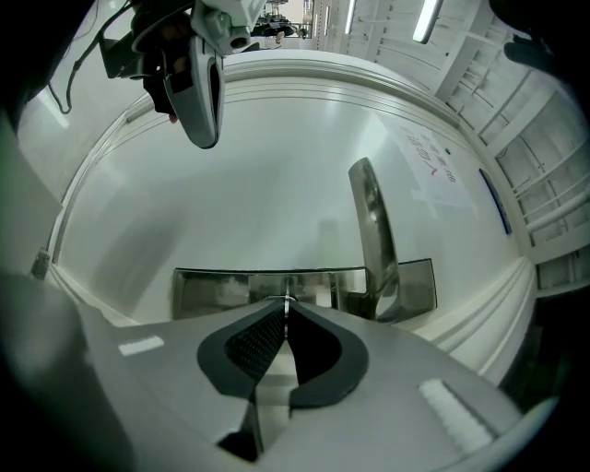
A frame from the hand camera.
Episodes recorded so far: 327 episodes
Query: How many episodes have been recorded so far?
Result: So far, 327 episodes have been recorded.
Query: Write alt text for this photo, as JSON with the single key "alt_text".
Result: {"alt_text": "Fisheye view past a gripper towards a white panel with a shiny metal handle and plate"}
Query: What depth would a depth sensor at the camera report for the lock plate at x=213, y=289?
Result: 13.1cm.
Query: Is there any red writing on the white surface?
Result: Yes, there is.
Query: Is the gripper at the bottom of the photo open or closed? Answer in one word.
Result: Closed
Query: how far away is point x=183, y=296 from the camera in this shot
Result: 12.7cm.
